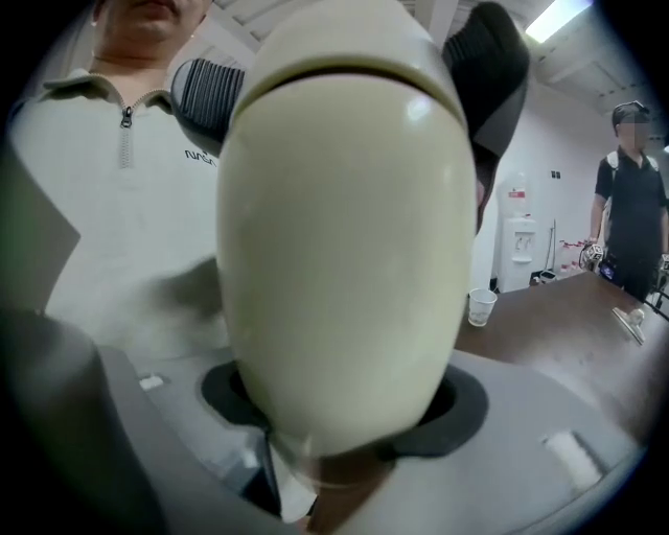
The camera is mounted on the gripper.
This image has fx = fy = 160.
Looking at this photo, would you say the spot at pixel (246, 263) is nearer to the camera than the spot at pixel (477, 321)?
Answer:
Yep
